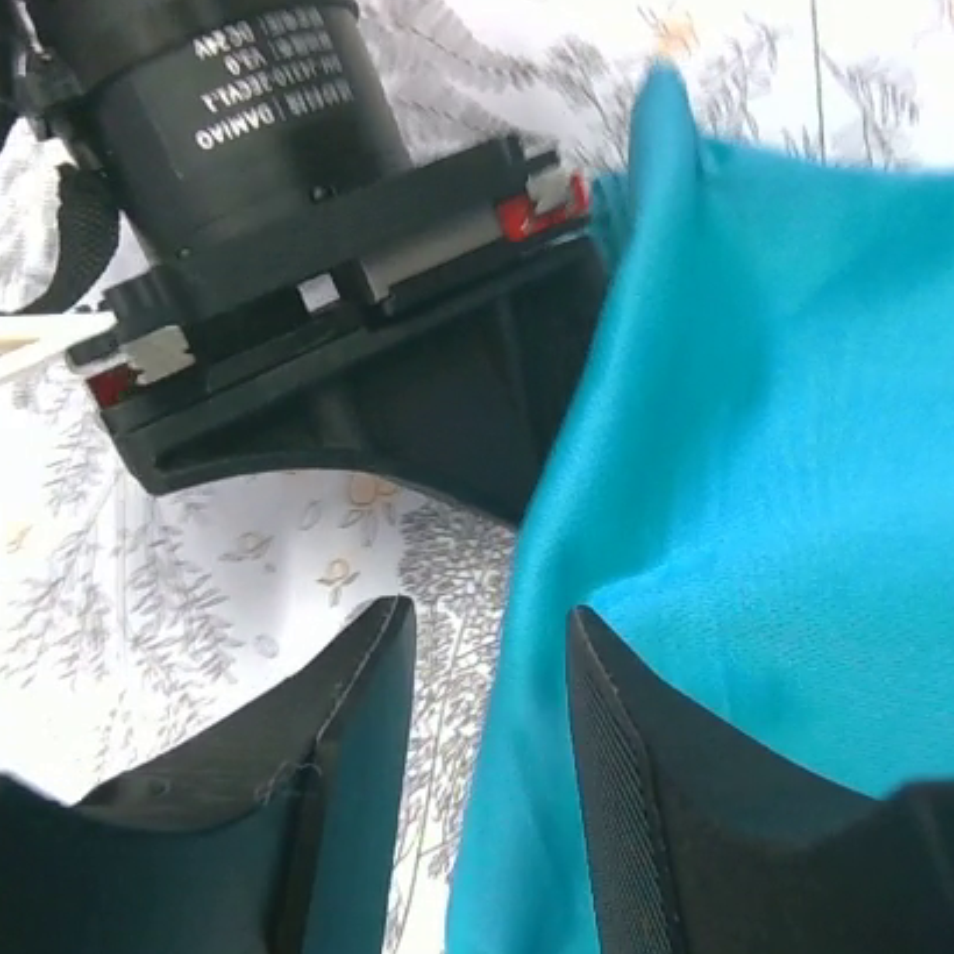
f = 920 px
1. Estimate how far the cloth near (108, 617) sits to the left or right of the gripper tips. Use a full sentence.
To be in line with the cloth near (108, 617), the fingertips should slide 11 centimeters left.
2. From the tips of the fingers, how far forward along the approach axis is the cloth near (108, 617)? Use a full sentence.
Moving straight along its axis, the tool tip reaches the level of the cloth near (108, 617) after 7 centimeters.
